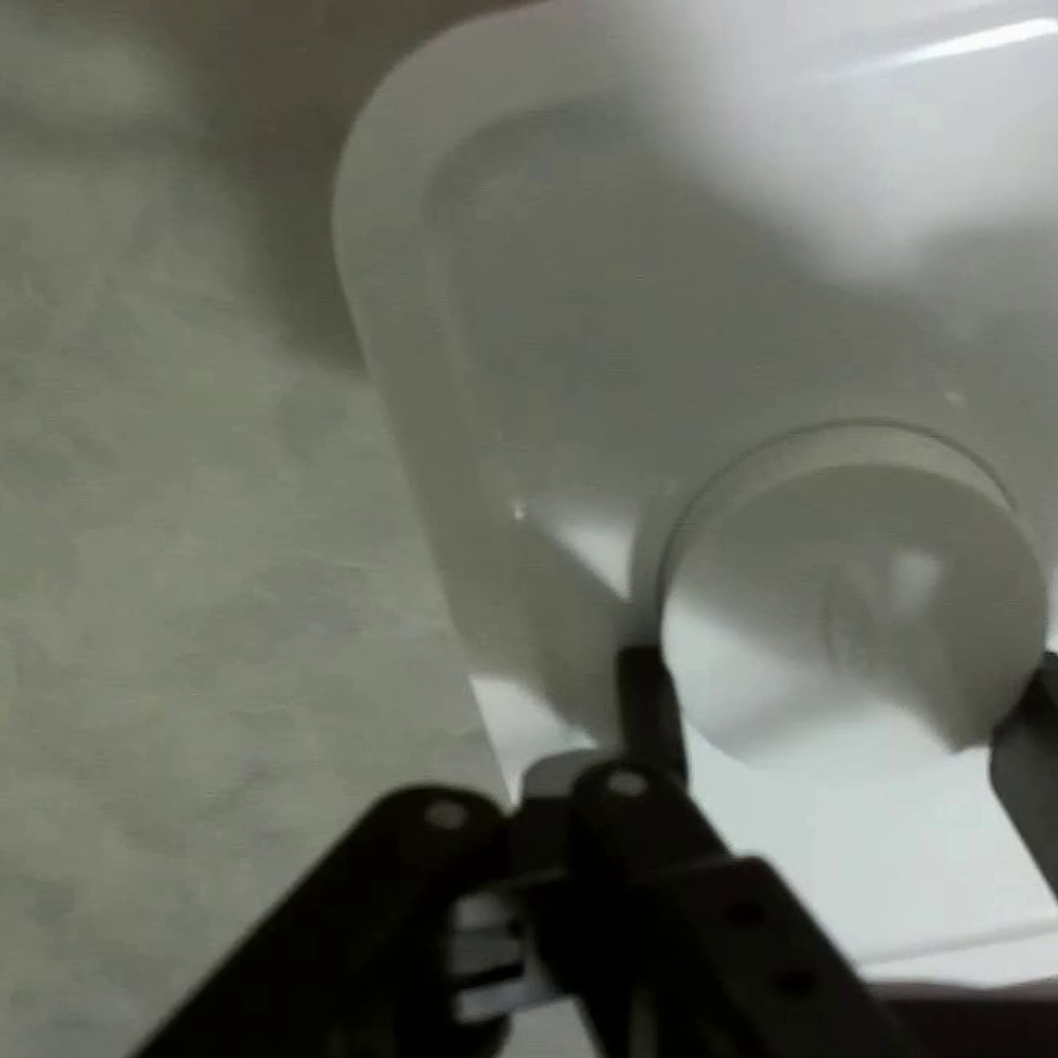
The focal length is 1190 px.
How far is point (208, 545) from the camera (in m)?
0.370
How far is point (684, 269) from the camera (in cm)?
15.3
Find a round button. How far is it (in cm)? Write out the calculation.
Pixel: (859, 580)
Endpoints: (663, 602), (1047, 602)
Span in the image = 1047 − 663 = 384 px
Actual span ≈ 5.0 cm
Depth = focal length × actual span / span in the image = 1190 × 5.0 / 384 = 15.5 cm
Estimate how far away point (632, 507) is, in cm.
16.4
